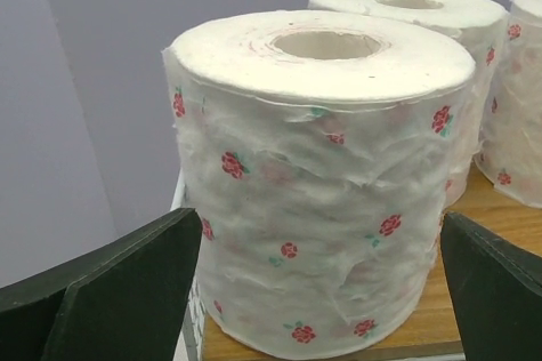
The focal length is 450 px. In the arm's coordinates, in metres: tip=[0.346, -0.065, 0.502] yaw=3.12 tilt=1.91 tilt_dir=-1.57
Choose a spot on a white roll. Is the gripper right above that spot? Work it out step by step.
White roll: pixel (317, 134)
Where the gripper would land: (312, 223)
Gap right in the picture ≈ 0.000 m
Gap up in the picture ≈ -0.001 m
Picture right, in the arm's axes = (cos(yaw), sin(yaw)) = (cos(3.12), sin(3.12)) = (-1.000, 0.022)
Picture up, in the arm's axes = (-sin(yaw), cos(yaw)) = (-0.022, -1.000)
Move = gap right × picture right + gap up × picture up = 0.000 × (-1.000, 0.022) + (-0.001) × (-0.022, -1.000) = (0.000, 0.001) m
Target = tip + move = (0.346, -0.065) + (0.000, 0.001) = (0.346, -0.064) m
Distance to move = √(0.000² + 0.001²) = 0.001 m
Lined up (within 0.02 m)? 0.001 < 0.02, so yes
